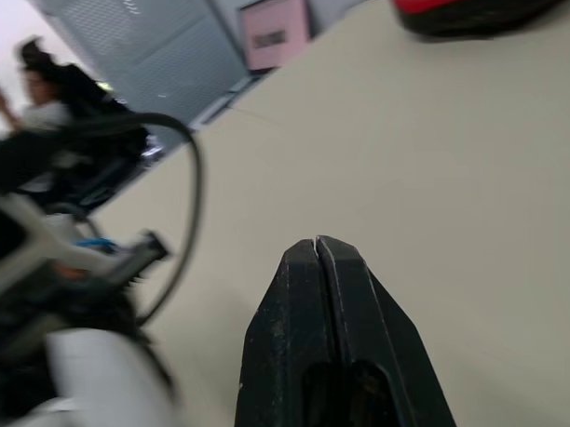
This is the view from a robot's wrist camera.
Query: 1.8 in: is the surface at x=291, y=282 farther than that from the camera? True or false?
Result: true
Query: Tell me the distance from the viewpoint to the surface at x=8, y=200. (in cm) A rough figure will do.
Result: 15 cm.
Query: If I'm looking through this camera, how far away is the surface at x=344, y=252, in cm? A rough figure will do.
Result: Around 8 cm.
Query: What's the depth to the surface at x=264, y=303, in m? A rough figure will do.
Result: About 0.07 m.
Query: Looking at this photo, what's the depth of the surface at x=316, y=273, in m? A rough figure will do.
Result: Roughly 0.07 m.
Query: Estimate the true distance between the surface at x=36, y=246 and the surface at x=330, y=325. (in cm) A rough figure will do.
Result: approx 16 cm
